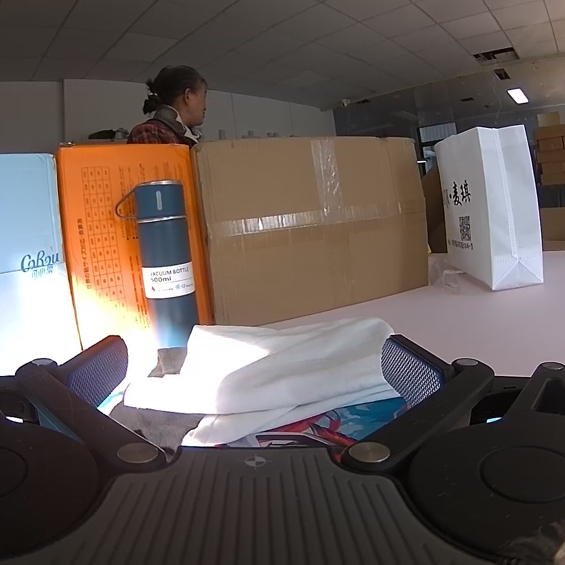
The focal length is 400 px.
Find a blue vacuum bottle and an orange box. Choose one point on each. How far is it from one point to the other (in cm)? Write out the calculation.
Blue vacuum bottle: at (161, 215), depth ~ 45.6 cm
Orange box: at (94, 174), depth ~ 47.1 cm
Gap across the image ~ 10.9 cm
Depth gap = 47.1 - 45.6 = 1.5 cm
Total distance = sqrt(gap across the image**2 + depth gap**2) = sqrt(10.9**2 + 1.5**2) = 11.0 cm
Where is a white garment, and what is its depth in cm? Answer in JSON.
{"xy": [255, 379], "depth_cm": 28.5}
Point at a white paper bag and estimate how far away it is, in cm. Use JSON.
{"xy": [492, 224], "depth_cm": 52.4}
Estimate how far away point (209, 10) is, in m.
2.782
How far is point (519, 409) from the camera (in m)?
0.061
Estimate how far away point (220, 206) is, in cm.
54.1
